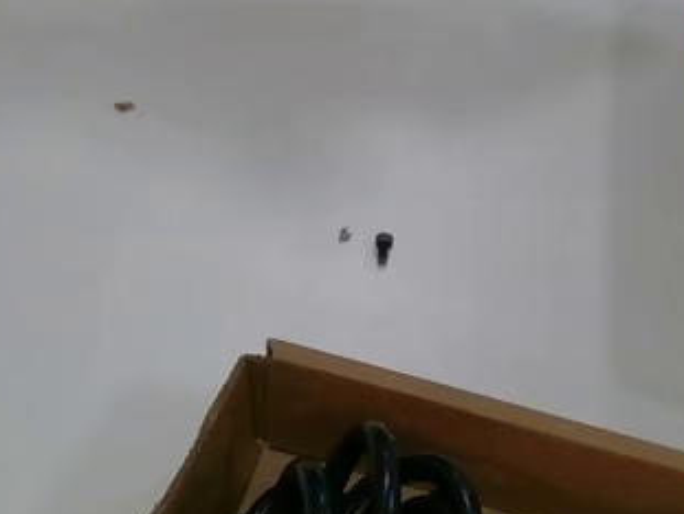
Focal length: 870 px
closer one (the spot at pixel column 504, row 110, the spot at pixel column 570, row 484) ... the spot at pixel column 570, row 484
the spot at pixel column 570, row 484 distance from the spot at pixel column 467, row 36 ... 25.5 cm
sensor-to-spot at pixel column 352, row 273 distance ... 33.1 cm
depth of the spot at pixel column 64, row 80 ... 38.9 cm
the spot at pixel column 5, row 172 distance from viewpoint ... 35.2 cm
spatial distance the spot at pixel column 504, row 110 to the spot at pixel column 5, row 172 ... 21.6 cm
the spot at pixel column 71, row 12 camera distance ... 42.0 cm
